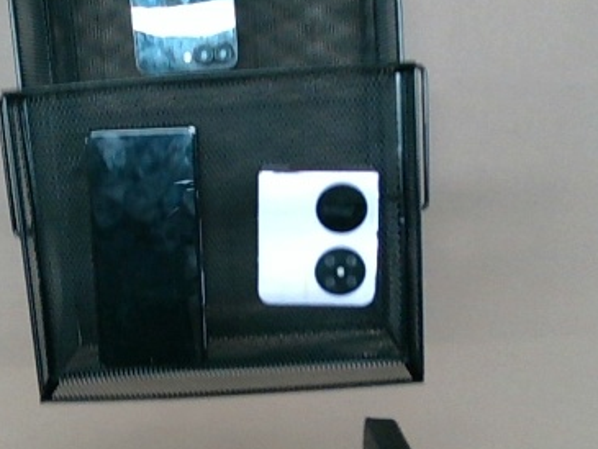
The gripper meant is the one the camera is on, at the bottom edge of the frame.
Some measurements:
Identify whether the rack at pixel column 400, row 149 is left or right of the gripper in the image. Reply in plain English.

To center on the rack at pixel column 400, row 149, the arm must translate right.

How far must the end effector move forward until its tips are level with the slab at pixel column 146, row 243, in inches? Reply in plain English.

Only counting the approach direction, the slab at pixel column 146, row 243 is forward of the fingertip plane by 9.8 inches.

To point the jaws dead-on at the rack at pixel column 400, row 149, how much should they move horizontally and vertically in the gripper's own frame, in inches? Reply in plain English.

To line the gripper up with the rack at pixel column 400, row 149 in its own frame, it should move 5.0 inches to the right and 2.5 inches up.

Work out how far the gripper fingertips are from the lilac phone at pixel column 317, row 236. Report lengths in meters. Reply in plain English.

From the end effector fingertips to the lilac phone at pixel column 317, row 236 it is 0.245 meters.

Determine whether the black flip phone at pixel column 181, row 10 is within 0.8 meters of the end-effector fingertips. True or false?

true

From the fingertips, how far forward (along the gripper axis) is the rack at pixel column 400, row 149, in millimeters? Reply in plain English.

The fingertips would draw level with the rack at pixel column 400, row 149 after a forward move of 251 millimeters.

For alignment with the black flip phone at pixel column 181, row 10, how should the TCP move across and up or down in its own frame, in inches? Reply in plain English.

The alignment correction needed for the black flip phone at pixel column 181, row 10 in the gripper's own frame is 0.7 inches to the left and 6.3 inches up.

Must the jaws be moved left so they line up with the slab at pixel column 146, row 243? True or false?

true

